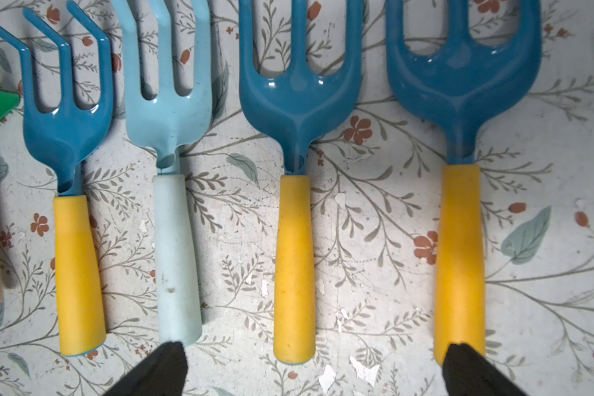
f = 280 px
how far to strafe and how far to raise or lower to aim at the hand fork at 457,86
7.1 cm to the right, 7.0 cm up
Give the horizontal offset in the image from the fingertips to the hand rake at 294,105.
1.6 cm to the left
How far ahead, along the approach direction, is the hand rake at 294,105 from the gripper fingers?
Around 10.8 cm
How far does the hand fork at 457,86 lie from the point of view of this shot?
Around 14.8 cm
